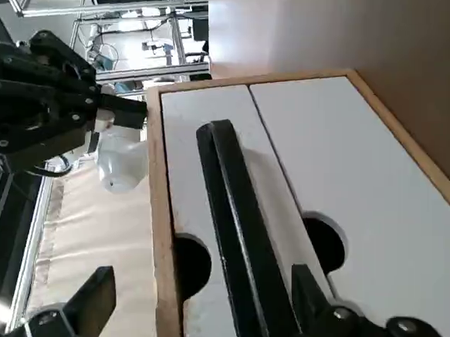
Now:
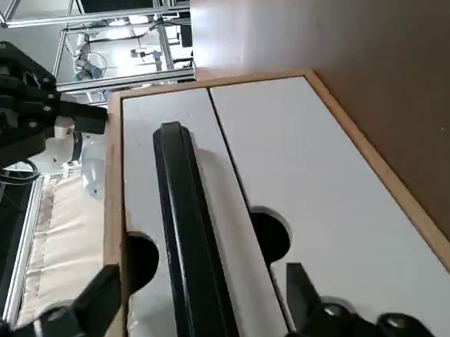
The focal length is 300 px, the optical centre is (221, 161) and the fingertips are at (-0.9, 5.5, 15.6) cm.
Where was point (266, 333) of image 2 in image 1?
out of view
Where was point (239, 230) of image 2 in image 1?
[293, 235]
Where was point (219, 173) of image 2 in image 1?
[267, 174]
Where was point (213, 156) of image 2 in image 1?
[260, 157]
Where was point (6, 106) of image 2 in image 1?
[49, 97]
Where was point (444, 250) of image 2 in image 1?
out of view
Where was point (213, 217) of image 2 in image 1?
[266, 220]
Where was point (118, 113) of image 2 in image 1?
[157, 108]
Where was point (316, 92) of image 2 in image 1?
[360, 92]
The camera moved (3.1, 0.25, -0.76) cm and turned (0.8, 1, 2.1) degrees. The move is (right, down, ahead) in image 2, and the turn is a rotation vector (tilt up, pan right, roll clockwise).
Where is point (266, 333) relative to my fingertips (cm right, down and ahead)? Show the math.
Match in image 1: out of view, so can't triangulate
Estimated depth ≈ 15.0 cm
Right of the camera = (x - centre x) × depth / focal length = (266 - 221) × 15.0 / 300 = 2.2 cm
Down from the camera = (y - centre y) × depth / focal length = (333 - 161) × 15.0 / 300 = 8.6 cm
From the fingertips = (right, down, depth) - fingertips = (2.2, 8.6, 15.0) - (-0.9, 5.5, 15.6) = (3.1, 3.1, -0.6) cm
Is that point where the fingertips would close? no
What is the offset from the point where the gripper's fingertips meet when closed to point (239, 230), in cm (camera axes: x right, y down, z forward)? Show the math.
Match in image 1: (293, 235)
Lens distortion: small
With the camera's turn undone = (293, 235) rotated by (-0.8, -1, -2.1) degrees = (290, 237)
Shift in x = 290 - 239 = 51 px
Pixels from centre = 290 - 221 = 69 px
Depth = (focal length × move right - pixels from centre × move ahead) / shift = (300 × 3.1 - 69 × (-0.76)) / 51 = (930 - (-52.44)) / 51 = 982.44 / 51 = 19.3 cm
Right of the camera = (x - centre x) × depth / focal length = (239 - 221) × 19.3 / 300 = 1.2 cm
Down from the camera = (y - centre y) × depth / focal length = (230 - 161) × 19.3 / 300 = 4.4 cm
From the fingertips = (right, down, depth) - fingertips = (1.2, 4.4, 19.3) - (-0.9, 5.5, 15.6) = (2.1, -1.1, 3.7) cm
Is that point where the fingertips would close? no
